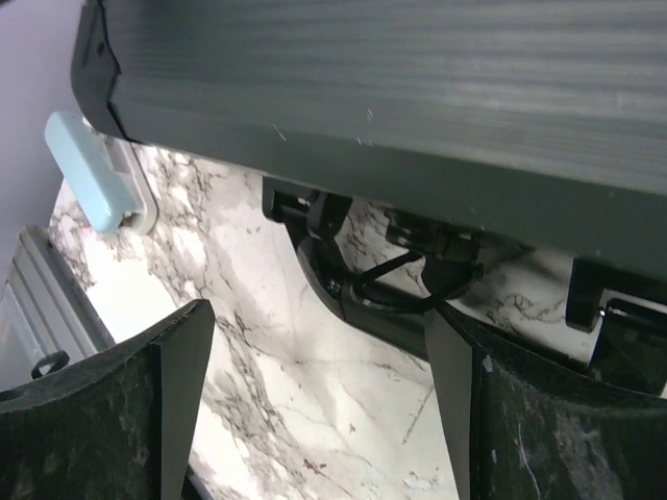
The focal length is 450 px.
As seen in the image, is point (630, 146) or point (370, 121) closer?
point (630, 146)

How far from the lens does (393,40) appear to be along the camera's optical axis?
0.10m

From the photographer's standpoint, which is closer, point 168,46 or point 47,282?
point 168,46

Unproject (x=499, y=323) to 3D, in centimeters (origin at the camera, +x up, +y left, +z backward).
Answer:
(-2.8, -6.4, -17.3)

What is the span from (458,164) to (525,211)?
0.050 ft

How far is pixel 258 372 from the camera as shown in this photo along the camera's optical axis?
25.2 cm

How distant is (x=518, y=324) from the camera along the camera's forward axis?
170 millimetres

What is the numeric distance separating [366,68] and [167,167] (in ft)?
0.84

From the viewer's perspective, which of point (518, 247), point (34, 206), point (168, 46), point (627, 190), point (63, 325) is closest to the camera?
point (627, 190)

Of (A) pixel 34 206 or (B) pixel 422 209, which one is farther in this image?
(A) pixel 34 206

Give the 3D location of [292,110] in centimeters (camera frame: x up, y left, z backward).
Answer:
(3.5, 1.0, -11.3)

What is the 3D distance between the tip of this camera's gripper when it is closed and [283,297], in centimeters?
9.8

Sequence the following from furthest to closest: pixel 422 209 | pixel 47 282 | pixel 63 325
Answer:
pixel 47 282 > pixel 63 325 > pixel 422 209

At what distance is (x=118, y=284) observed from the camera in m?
0.35

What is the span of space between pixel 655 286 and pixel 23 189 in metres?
0.53

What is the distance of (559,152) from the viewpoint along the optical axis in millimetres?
76

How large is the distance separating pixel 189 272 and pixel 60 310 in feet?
0.65

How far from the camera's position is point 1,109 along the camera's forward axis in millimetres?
402

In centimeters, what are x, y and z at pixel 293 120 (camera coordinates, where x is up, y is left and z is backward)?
(3.2, 1.0, -11.3)

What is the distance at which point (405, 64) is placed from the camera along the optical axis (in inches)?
3.74

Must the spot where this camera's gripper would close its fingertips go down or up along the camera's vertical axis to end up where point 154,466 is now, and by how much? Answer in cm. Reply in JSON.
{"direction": "down", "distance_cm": 2.9}

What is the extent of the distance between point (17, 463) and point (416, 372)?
15.8cm

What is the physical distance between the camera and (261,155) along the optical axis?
12.7 cm

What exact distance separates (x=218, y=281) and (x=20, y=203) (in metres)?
0.31

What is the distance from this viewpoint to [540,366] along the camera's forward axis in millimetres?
88

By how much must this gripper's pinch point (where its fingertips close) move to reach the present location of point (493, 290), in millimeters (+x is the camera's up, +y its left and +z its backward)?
(4, -67, -26)

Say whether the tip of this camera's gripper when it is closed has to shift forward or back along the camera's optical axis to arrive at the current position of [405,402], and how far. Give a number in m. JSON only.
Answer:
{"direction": "forward", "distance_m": 0.047}
